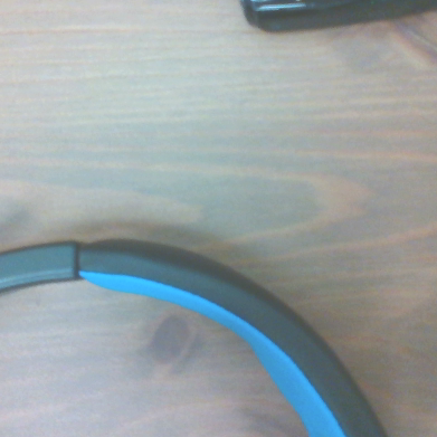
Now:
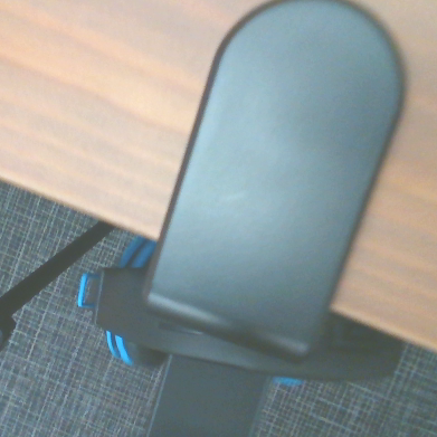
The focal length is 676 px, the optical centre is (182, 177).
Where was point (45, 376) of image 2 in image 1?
out of view
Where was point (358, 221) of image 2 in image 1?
out of view
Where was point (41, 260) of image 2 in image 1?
out of view
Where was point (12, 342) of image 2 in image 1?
out of view
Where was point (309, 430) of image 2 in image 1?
out of view
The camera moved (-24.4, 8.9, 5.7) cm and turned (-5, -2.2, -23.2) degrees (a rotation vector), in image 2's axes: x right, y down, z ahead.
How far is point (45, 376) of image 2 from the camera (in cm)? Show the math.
Match in image 1: out of view, so can't triangulate
Depth by eye: about 91.8 cm
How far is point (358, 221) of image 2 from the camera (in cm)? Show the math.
Match in image 1: out of view, so can't triangulate
Depth by eye: about 14.4 cm
